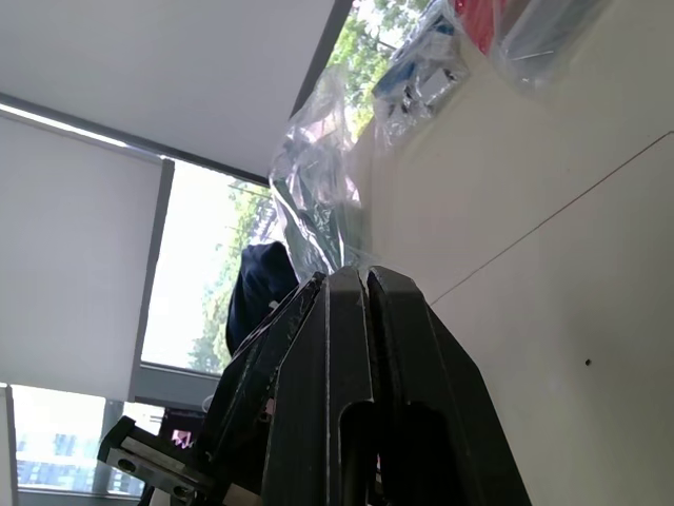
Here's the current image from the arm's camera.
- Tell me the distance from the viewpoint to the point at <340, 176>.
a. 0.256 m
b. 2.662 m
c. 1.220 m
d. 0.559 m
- d. 0.559 m
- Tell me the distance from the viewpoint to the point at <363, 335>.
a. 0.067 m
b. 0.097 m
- a. 0.067 m
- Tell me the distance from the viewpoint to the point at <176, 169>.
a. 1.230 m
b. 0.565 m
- a. 1.230 m
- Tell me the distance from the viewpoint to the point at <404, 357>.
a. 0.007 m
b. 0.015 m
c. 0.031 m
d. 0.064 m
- d. 0.064 m
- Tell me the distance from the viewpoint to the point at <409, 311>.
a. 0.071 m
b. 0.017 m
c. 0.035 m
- a. 0.071 m
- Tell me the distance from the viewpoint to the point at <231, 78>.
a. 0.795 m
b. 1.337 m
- a. 0.795 m
